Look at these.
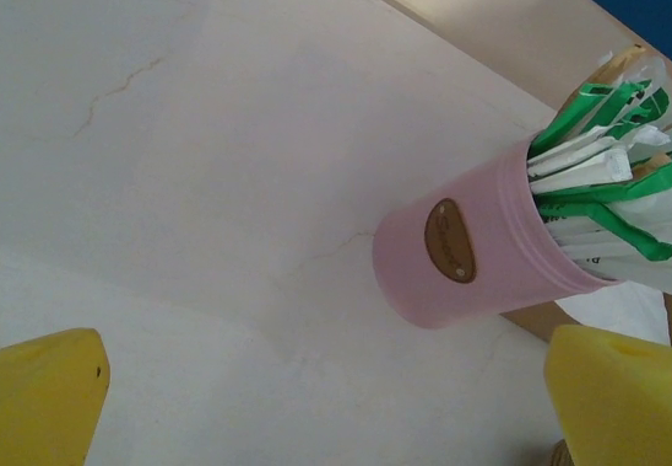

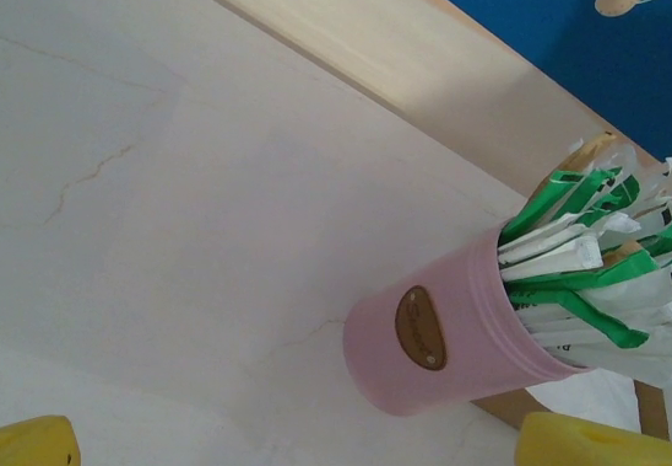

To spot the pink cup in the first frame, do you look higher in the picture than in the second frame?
yes

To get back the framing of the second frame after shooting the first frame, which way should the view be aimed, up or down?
up

